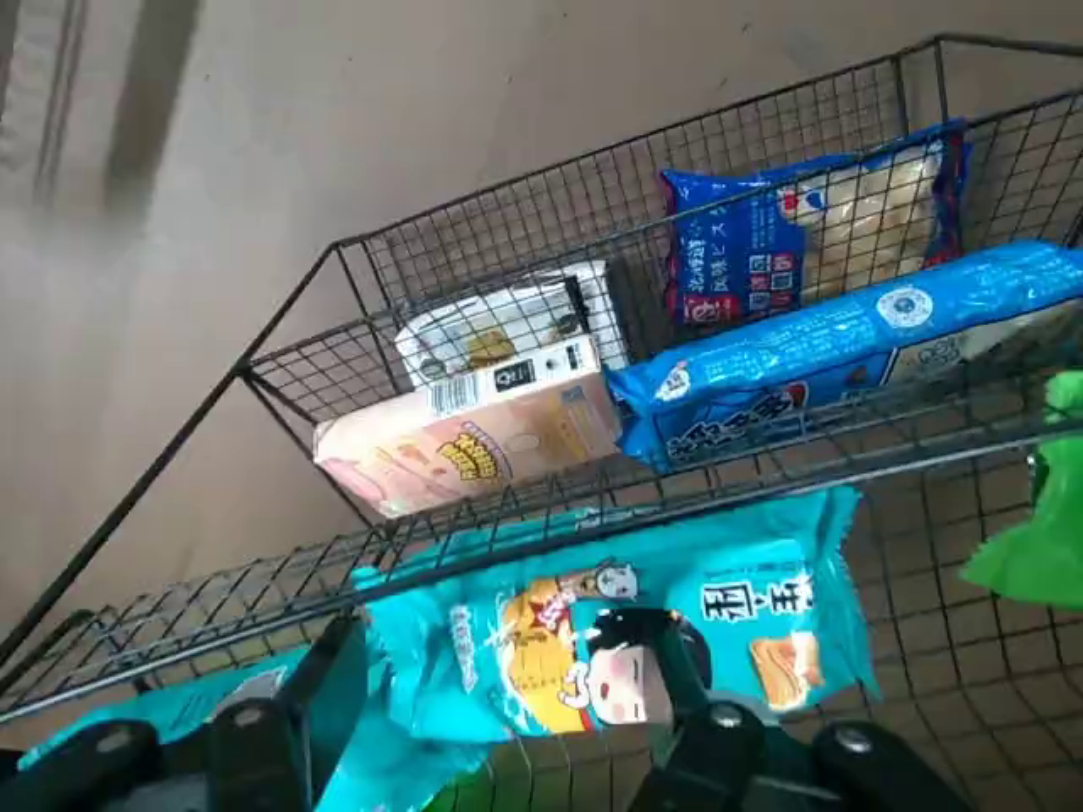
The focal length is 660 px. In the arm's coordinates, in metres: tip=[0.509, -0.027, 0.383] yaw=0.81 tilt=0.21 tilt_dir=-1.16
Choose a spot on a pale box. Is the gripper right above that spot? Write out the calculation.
Pale box: at (476, 432)
Where the gripper would land: (507, 638)
Gap right in the image: about -0.041 m
Gap up in the image: about -0.013 m (measured in the arm's xy plane; from this camera angle, the point appears above the landing spot)
Image right, in the arm's axes = (cos(yaw), sin(yaw)) = (cos(0.81), sin(0.81)) = (0.689, 0.724)
Image up, in the arm's axes = (-sin(yaw), cos(yaw)) = (-0.724, 0.689)
Move = gap right * image right + gap up * image up = -0.041 * (0.689, 0.724) + (-0.013) * (-0.724, 0.689) = (-0.019, -0.039) m
Goal = tip + move = (0.509, -0.027) + (-0.019, -0.039) = (0.490, -0.066) m
Distance to move = sqrt((-0.019)^2 + (-0.039)^2) = 0.043 m
Lined up (within 0.02 m)? 0.043 >= 0.02, so no
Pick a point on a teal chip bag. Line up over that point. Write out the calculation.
Teal chip bag: at (593, 653)
Where the gripper would land: (507, 638)
Gap right in the image: about 0.020 m
Gap up in the image: about -0.002 m
Image right, in the arm's axes = (cos(yaw), sin(yaw)) = (cos(0.81), sin(0.81)) = (0.689, 0.724)
Image up, in the arm's axes = (-sin(yaw), cos(yaw)) = (-0.724, 0.689)
Move = gap right * image right + gap up * image up = 0.020 * (0.689, 0.724) + (-0.002) * (-0.724, 0.689) = (0.015, 0.013) m
Goal = tip + move = (0.509, -0.027) + (0.015, 0.013) = (0.524, -0.014) m
Distance to move = sqrt(0.015^2 + 0.013^2) = 0.01985 m
Lined up before the move (within 0.02 m)? 0.01985 < 0.02, so yes
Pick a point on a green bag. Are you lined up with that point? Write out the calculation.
Green bag: at (1041, 543)
Where the gripper would land: (507, 638)
Gap right in the image: about 0.116 m
Gap up in the image: about 0.028 m
Image right, in the arm's axes = (cos(yaw), sin(yaw)) = (cos(0.81), sin(0.81)) = (0.689, 0.724)
Image up, in the arm's axes = (-sin(yaw), cos(yaw)) = (-0.724, 0.689)
Move = gap right * image right + gap up * image up = 0.116 * (0.689, 0.724) + 0.028 * (-0.724, 0.689) = (0.060, 0.103) m
Goal = tip + move = (0.509, -0.027) + (0.060, 0.103) = (0.569, 0.076) m
Distance to move = sqrt(0.060^2 + 0.103^2) = 0.119 m
Lined up (within 0.02 m)? 0.119 >= 0.02, so no
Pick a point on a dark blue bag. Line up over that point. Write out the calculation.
Dark blue bag: at (745, 247)
Where the gripper would land: (507, 638)
Gap right in the image: about 0.113 m
Gap up in the image: about 0.069 m
Image right, in the arm's axes = (cos(yaw), sin(yaw)) = (cos(0.81), sin(0.81)) = (0.689, 0.724)
Image up, in the arm's axes = (-sin(yaw), cos(yaw)) = (-0.724, 0.689)
Move = gap right * image right + gap up * image up = 0.113 * (0.689, 0.724) + 0.069 * (-0.724, 0.689) = (0.028, 0.129) m
Goal = tip + move = (0.509, -0.027) + (0.028, 0.129) = (0.537, 0.102) m
Distance to move = sqrt(0.028^2 + 0.129^2) = 0.132 m
Lined up before the move (within 0.02 m)? 0.132 >= 0.02, so no
